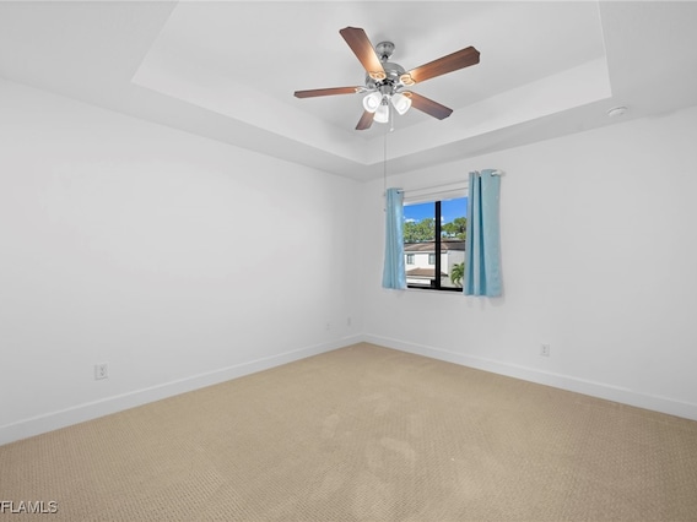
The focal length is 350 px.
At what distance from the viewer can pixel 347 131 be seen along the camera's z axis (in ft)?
12.6

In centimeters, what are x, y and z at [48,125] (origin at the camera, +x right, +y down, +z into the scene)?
(-203, -92, 247)

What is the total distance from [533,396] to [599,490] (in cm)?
123

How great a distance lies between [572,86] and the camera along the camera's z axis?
2491mm

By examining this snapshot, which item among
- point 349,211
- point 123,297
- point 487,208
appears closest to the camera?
point 123,297

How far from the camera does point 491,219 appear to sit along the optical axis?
11.4ft

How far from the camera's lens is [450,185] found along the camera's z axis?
3.89 m

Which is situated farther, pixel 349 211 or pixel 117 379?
pixel 349 211

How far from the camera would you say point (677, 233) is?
2.50 m

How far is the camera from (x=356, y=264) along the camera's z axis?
4.82 m

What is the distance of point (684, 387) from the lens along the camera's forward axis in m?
2.47

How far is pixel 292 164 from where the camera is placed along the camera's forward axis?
13.1 ft

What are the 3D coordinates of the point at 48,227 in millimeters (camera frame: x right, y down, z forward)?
(-2038, -230, 2478)

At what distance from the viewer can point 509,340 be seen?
11.2 ft

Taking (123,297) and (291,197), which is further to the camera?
(291,197)

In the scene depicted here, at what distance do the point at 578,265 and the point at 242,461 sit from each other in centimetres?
304

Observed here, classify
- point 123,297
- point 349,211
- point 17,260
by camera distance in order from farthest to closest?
point 349,211, point 123,297, point 17,260

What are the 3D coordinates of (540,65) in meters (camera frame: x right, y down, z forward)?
(1.41, -1.44, 2.48)

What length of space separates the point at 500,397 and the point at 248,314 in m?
2.50

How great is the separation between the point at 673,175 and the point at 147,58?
12.7ft

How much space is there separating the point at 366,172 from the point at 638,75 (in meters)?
2.80

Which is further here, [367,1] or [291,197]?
[291,197]

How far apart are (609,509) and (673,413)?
5.02 ft
